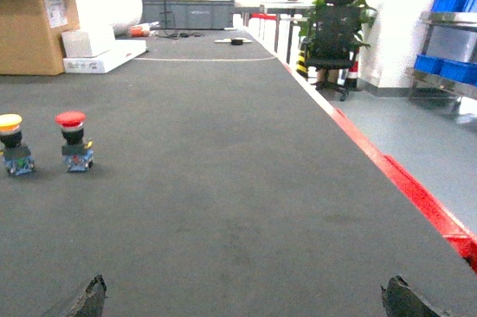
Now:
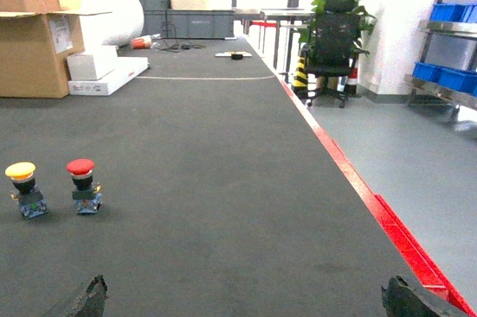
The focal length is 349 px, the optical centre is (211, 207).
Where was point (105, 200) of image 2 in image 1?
[97, 160]
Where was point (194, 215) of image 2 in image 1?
[192, 173]
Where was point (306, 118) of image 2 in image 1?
[308, 92]
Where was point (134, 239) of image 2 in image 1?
[128, 194]
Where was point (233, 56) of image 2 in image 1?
[233, 42]
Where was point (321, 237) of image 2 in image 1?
[329, 192]
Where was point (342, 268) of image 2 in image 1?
[353, 219]
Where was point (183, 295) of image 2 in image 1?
[180, 244]
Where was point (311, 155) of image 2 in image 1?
[315, 122]
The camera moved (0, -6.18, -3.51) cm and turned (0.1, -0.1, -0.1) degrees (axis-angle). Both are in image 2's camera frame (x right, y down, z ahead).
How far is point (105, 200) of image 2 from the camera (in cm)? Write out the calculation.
Match in image 1: (97, 160)
Lens distortion: small
With the camera's turn undone = (97, 160) rotated by (-0.1, 0.1, 0.1) degrees = (98, 160)
Shift in y = 160 - 200 = -40 px
Pixels from centre = 160 - 207 = -47 px
Depth = (focal length × move down - pixels from centre × move ahead) / shift = (349 × (-6.18) - (-47) × (-3.51)) / (-40) = (-2156.82 - 164.97) / (-40) = -2321.79 / (-40) = 58.0 cm
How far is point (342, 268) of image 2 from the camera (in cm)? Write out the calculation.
Match in image 1: (353, 219)
Lens distortion: small
With the camera's turn undone = (353, 219) rotated by (-0.1, 0.1, 0.1) degrees = (354, 220)
Shift in y = 220 - 268 = -48 px
Pixels from centre = 220 - 207 = 13 px
Depth = (focal length × move down - pixels from centre × move ahead) / shift = (349 × (-6.18) - 13 × (-3.51)) / (-48) = (-2156.82 - (-45.63)) / (-48) = -2111.19 / (-48) = 44.0 cm
